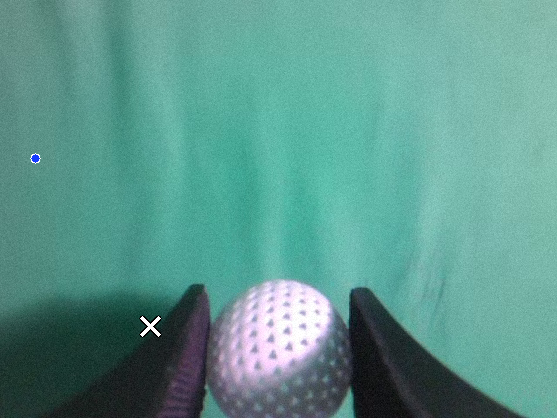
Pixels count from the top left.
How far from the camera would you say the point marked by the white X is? 22.3 centimetres
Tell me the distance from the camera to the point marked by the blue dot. 22.1 centimetres
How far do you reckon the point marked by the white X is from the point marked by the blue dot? 10.4 centimetres
